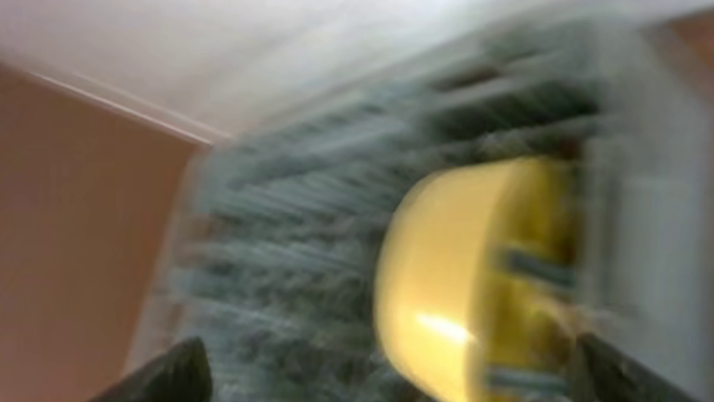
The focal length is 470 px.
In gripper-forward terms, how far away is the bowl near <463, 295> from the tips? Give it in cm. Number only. 6.4
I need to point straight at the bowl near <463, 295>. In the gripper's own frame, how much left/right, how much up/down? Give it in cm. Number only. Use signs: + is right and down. (+2.6, +3.3)
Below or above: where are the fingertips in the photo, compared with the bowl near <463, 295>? below
